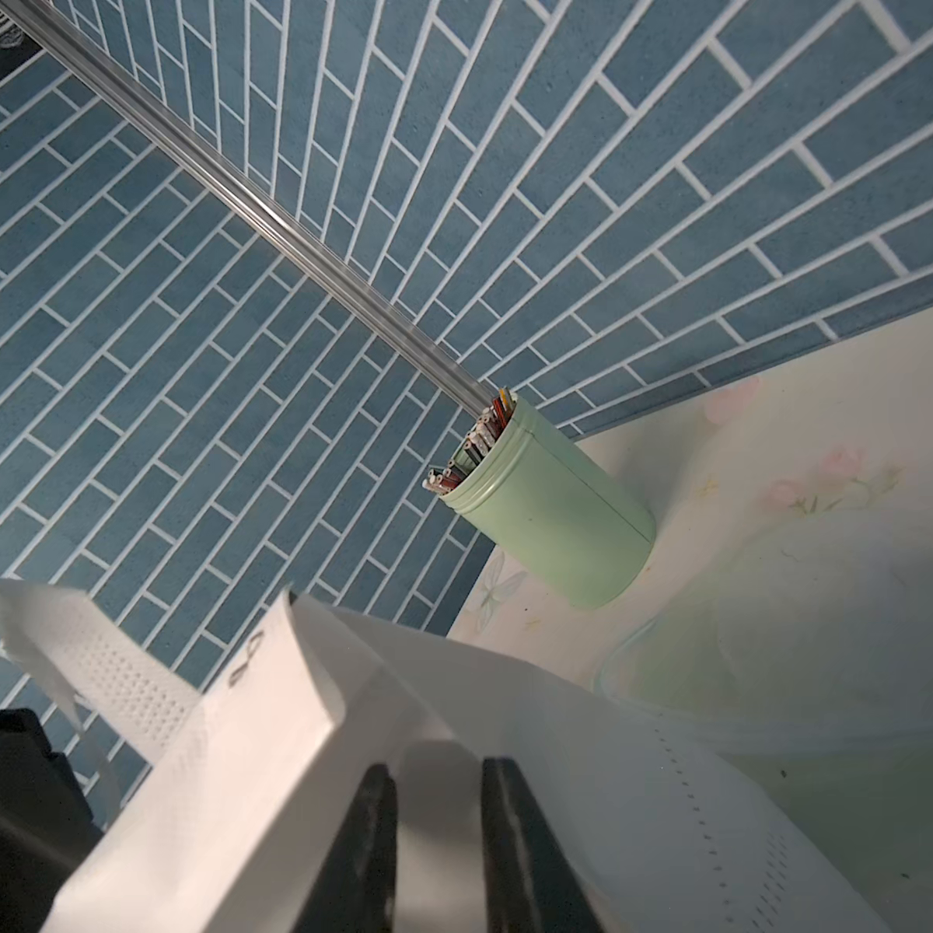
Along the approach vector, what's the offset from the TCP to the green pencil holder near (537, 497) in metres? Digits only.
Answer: 0.306
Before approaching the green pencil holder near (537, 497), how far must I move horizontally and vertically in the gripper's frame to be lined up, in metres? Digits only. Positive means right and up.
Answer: (+0.084, -0.107)
